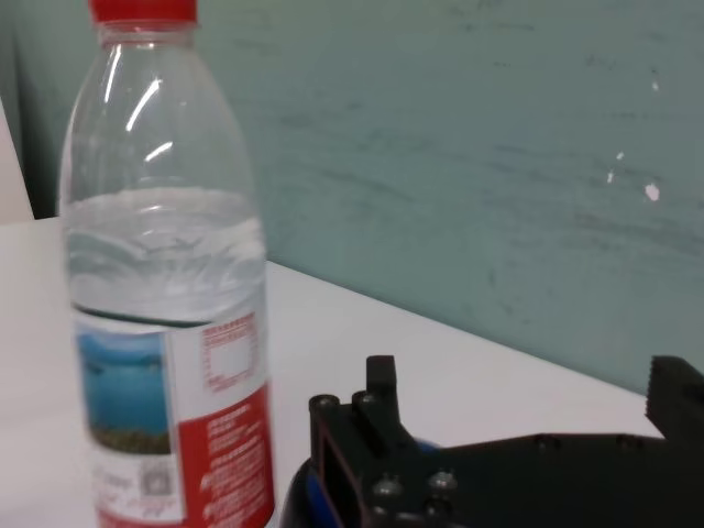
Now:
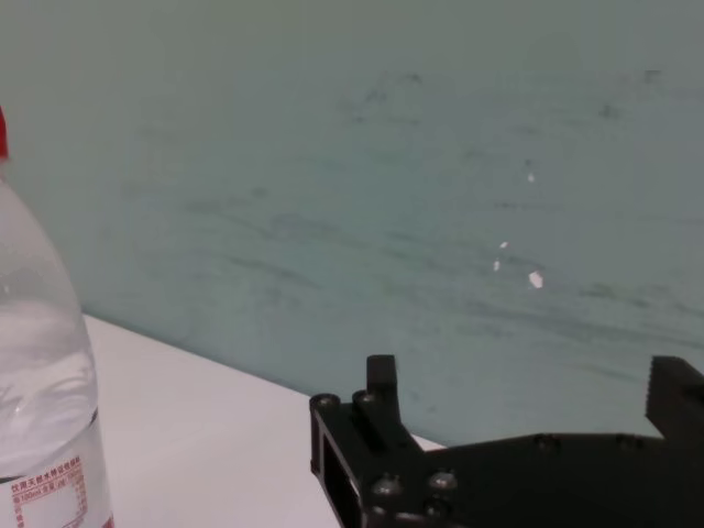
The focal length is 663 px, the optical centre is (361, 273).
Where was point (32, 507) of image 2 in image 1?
[218, 352]
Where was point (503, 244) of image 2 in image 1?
[619, 155]
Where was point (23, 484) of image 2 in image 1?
[213, 329]
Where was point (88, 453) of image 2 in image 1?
[260, 312]
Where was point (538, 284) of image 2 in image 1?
[654, 196]
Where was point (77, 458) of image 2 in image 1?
[253, 313]
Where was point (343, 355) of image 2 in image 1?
[435, 269]
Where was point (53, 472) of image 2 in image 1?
[236, 322]
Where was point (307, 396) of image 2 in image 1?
[396, 309]
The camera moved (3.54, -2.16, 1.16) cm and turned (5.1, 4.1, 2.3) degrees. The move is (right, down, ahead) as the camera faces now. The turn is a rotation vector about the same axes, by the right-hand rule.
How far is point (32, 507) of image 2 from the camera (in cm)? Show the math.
In image 1: (218, 352)
Lens distortion: small
Corrected for the turn = (218, 352) rotated by (-5.1, -4.1, -2.3) degrees = (169, 422)
Disparity in x = 169 − 32 = 137 px
Pixels from centre = 169 − 361 = -192 px
Depth = (focal length × move right − pixels from centre × move ahead) / disparity = (663 × 3.54 − (-192) × 1.16) / 137 = (2347.02 − (-222.72)) / 137 = 2569.74 / 137 = 18.8 cm
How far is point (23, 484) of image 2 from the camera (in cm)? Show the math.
In image 1: (213, 329)
Lens distortion: small
Corrected for the turn = (213, 329) rotated by (-5.1, -4.1, -2.3) degrees = (164, 398)
Disparity in x = 164 − 23 = 141 px
Pixels from centre = 164 − 361 = -197 px
Depth = (focal length × move right − pixels from centre × move ahead) / disparity = (663 × 3.54 − (-197) × 1.16) / 141 = (2347.02 − (-228.52)) / 141 = 2575.54 / 141 = 18.3 cm
